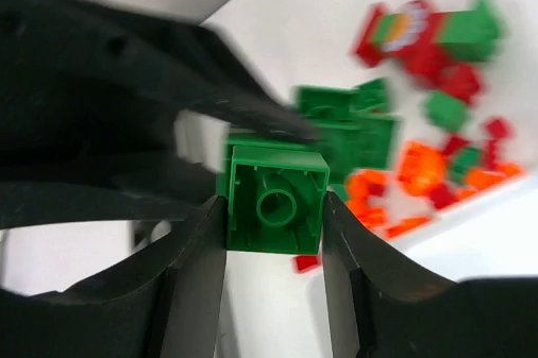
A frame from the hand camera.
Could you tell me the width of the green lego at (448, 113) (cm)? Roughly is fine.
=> 4 cm wide.
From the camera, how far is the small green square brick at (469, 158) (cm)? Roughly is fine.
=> Roughly 35 cm.
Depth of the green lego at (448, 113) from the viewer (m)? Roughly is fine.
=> The depth is 0.36 m.
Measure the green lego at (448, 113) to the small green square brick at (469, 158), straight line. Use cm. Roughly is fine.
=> They're about 4 cm apart.
